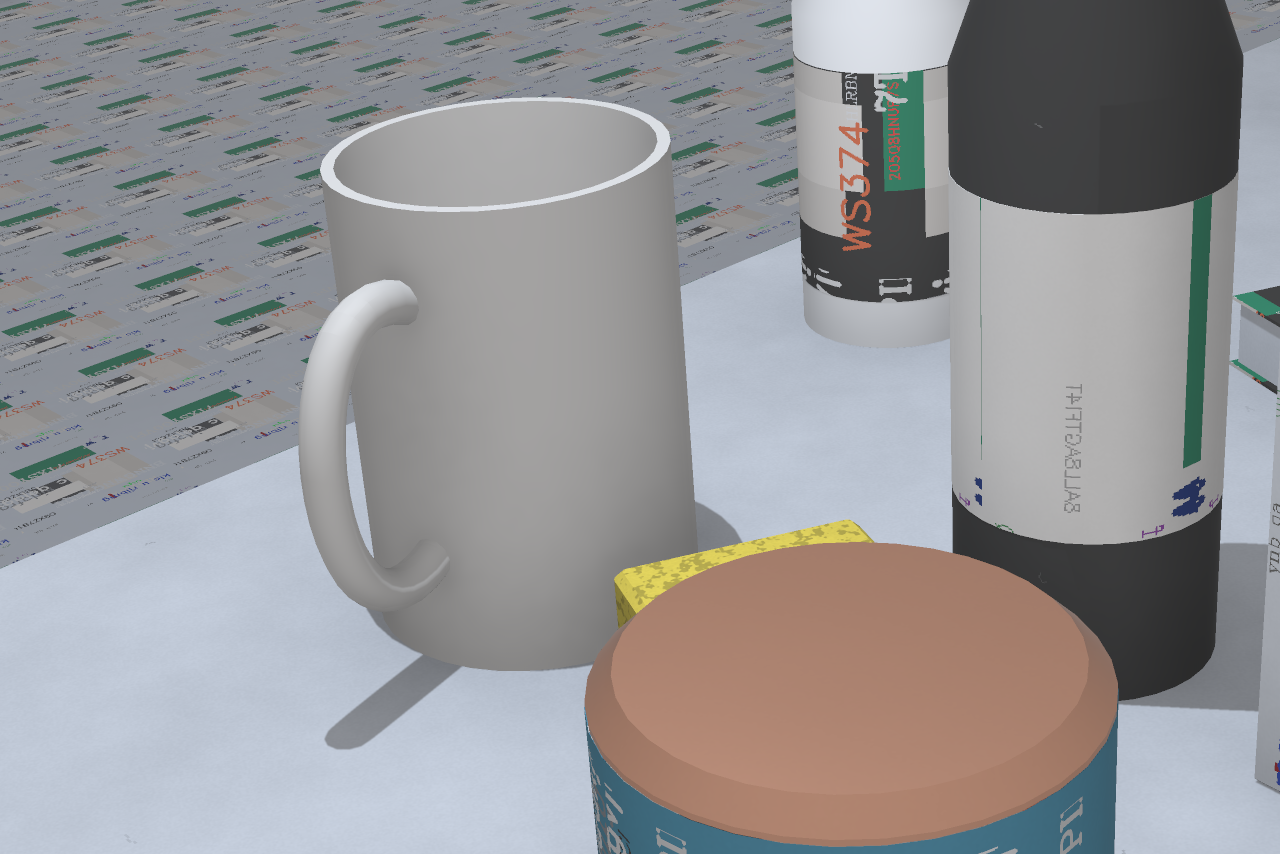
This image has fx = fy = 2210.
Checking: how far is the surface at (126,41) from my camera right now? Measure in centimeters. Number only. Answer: 387.0
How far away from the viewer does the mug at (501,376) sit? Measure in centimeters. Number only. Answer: 48.7
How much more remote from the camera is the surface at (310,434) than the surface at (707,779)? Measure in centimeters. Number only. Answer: 18.2
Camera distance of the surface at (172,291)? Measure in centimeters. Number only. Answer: 276.3
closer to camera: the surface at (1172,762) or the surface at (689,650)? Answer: surface at (689,650)
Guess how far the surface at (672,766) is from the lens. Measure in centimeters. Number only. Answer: 28.8
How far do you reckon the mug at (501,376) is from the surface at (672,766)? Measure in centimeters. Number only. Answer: 20.9
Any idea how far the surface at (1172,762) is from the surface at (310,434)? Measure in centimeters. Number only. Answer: 19.5
